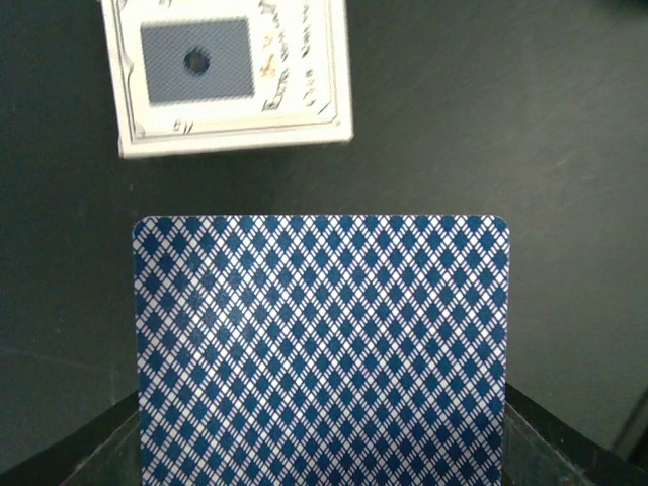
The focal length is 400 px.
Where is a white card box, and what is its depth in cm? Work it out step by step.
Pixel: (215, 75)
Edge pixels: (112, 79), (348, 64)
Size in pixels = sqrt((348 - 112)^2 + (79 - 64)^2) = 236 px
Physical size ≈ 8.8 cm
Distance from the camera = focal length * physical size / size in pixels = 400 * 8.8 / 236 = 14.9 cm
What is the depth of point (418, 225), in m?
0.066
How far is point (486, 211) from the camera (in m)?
0.173
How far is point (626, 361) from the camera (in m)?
0.183
